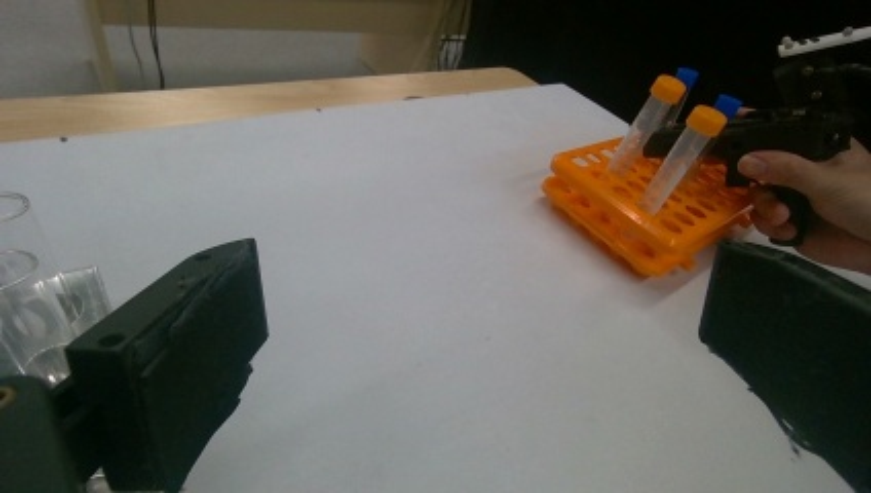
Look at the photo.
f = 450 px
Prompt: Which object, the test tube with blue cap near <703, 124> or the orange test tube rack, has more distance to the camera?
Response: orange test tube rack

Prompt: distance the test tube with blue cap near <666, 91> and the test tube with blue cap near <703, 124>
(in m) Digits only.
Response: 0.044

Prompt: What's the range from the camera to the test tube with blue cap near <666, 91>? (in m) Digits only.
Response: 0.312

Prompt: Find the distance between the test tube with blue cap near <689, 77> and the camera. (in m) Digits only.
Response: 0.371

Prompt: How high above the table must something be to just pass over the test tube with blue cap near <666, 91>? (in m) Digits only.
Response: 0.129

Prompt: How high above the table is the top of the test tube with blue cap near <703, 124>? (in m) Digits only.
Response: 0.129

